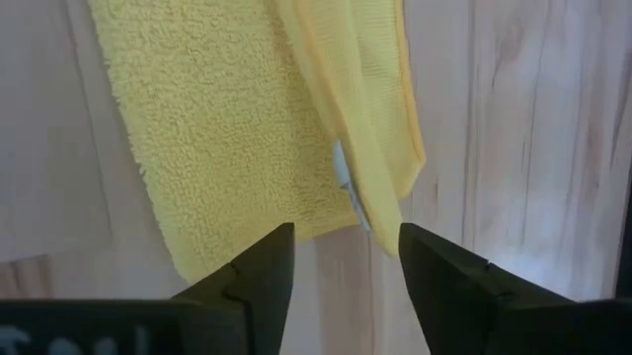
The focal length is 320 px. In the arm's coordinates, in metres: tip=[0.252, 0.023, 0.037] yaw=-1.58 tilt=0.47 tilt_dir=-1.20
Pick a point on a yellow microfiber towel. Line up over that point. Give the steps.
Yellow microfiber towel: pixel (255, 80)
Spot straight below the gripper: (292, 197)
Error right in the picture: about -0.017 m
Error up in the picture: about 0.055 m
Picture right, in the arm's axes = (cos(yaw), sin(yaw)) = (cos(-1.58), sin(-1.58)) = (-0.009, -1.000)
Picture up, in the arm's axes = (-sin(yaw), cos(yaw)) = (1.000, -0.009)
Move = error right * picture right + error up * picture up = -0.017 * (-0.009, -1.000) + 0.055 * (1.000, -0.009) = (0.055, 0.017) m
New position = tip + move = (0.252, 0.023) + (0.055, 0.017) = (0.307, 0.040) m
Distance to move = sqrt(0.055^2 + 0.017^2) = 0.058 m
Lined up to begin with (within 0.02 m)? 0.058 >= 0.02, so no
